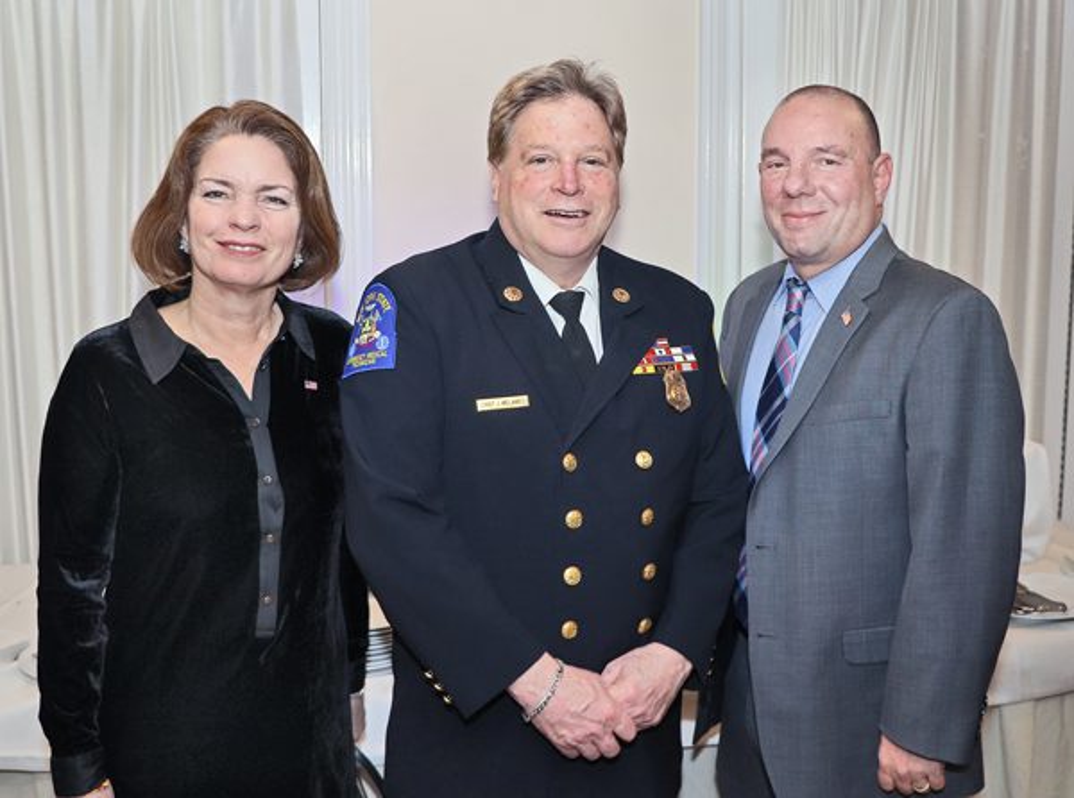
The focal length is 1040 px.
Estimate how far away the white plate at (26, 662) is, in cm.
227.1
